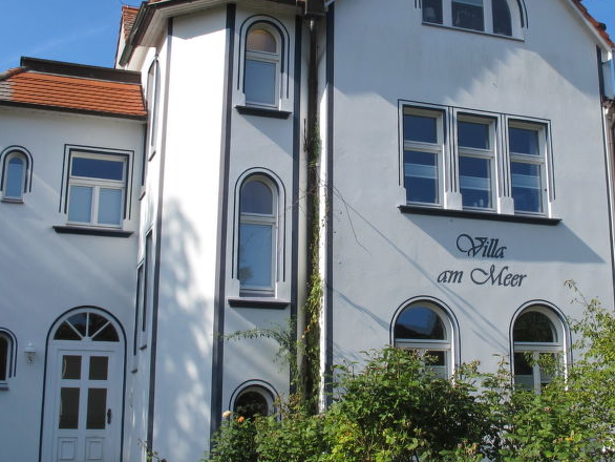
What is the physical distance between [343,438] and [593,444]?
99.4 inches

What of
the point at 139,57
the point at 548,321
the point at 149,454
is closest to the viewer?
the point at 149,454

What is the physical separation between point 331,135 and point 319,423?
5377 mm

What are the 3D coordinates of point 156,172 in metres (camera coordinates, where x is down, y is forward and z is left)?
(-0.98, 15.02, 2.50)

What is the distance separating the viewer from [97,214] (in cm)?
1670

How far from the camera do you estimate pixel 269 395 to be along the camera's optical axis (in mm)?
13213

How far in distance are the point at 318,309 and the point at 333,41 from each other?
171 inches

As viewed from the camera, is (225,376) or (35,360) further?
(35,360)

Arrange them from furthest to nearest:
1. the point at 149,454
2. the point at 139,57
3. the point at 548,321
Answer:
the point at 139,57, the point at 548,321, the point at 149,454

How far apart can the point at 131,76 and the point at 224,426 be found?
360 inches

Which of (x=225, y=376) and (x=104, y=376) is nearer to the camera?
(x=225, y=376)

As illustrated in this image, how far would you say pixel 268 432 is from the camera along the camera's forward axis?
10399mm

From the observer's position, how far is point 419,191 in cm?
1445

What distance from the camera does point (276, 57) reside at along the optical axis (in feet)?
47.5

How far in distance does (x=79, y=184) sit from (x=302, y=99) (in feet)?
16.1

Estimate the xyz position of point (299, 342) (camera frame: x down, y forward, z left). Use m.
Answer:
(1.65, 13.29, 0.11)

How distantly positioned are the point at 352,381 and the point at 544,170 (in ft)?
23.9

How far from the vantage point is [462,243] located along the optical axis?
1421 cm

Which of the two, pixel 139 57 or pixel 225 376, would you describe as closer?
pixel 225 376

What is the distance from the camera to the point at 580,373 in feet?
31.7

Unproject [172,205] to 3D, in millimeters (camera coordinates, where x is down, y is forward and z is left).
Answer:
(-408, 14065, 2094)

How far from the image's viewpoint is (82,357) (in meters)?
16.1

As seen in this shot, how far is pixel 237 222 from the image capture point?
13511 millimetres
